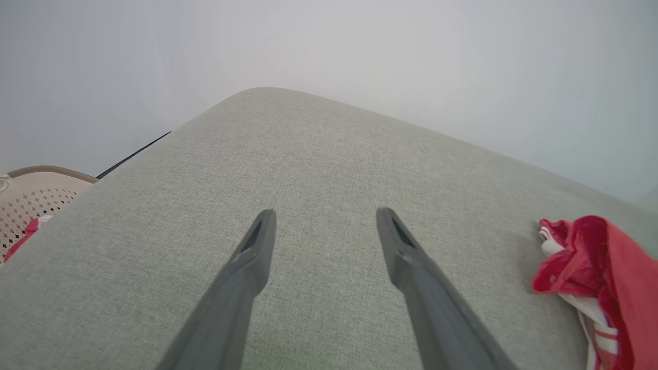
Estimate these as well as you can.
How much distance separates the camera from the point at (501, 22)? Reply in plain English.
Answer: 48.8 centimetres.
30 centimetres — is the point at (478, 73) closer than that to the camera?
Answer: no
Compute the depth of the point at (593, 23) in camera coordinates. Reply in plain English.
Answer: That's 45.2 centimetres.
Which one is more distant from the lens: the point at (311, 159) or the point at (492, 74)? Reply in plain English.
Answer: The farther one is the point at (492, 74).
